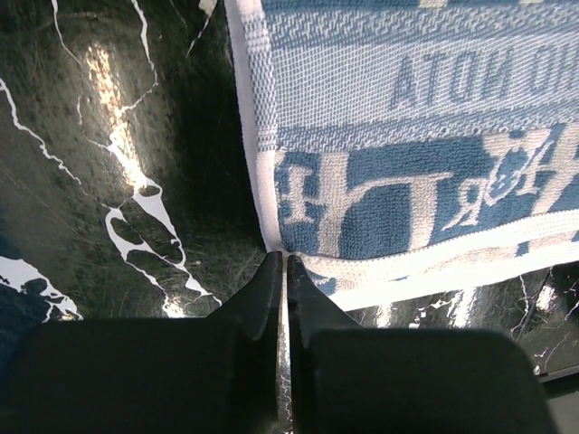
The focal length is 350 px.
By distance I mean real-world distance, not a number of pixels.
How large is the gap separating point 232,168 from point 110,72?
0.162 feet

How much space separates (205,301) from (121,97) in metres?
0.092

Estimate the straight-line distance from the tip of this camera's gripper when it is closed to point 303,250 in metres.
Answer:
0.010

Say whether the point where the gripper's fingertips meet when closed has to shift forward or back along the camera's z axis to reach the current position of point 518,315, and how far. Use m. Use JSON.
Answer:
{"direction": "forward", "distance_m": 0.077}

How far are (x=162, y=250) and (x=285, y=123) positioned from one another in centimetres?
7.1

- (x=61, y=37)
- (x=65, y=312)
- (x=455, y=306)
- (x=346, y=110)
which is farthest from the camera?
(x=455, y=306)

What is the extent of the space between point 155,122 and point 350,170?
0.072 meters

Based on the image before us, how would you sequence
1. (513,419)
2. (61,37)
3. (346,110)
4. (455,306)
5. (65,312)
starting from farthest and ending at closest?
1. (455,306)
2. (65,312)
3. (346,110)
4. (61,37)
5. (513,419)

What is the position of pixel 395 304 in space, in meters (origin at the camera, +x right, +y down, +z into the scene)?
(0.057, 0.046, 0.192)

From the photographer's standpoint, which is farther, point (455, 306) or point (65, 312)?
point (455, 306)

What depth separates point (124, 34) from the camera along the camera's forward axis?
104 millimetres

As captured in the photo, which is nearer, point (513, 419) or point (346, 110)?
point (513, 419)

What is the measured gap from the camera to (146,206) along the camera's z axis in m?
0.132

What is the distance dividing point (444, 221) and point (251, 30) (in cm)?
11.0

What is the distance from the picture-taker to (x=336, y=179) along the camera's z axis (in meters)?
0.137

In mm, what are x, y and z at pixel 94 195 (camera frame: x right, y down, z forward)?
(-70, -9, 125)

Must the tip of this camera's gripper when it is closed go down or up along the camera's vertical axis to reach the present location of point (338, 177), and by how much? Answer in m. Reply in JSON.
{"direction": "up", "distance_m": 0.036}

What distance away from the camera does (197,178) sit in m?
0.131

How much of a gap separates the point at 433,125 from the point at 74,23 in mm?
123

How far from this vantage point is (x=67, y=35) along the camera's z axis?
0.331 ft

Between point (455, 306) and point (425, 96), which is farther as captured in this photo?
point (455, 306)

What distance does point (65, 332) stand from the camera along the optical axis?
3.4cm

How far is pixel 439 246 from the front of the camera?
16.2 cm

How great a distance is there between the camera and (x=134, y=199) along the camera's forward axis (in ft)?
0.425

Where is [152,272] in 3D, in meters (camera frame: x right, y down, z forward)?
(-0.058, 0.022, 0.147)

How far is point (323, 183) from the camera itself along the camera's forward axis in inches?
5.41

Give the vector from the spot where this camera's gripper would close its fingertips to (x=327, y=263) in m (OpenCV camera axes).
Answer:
(0.018, 0.000, 0.005)
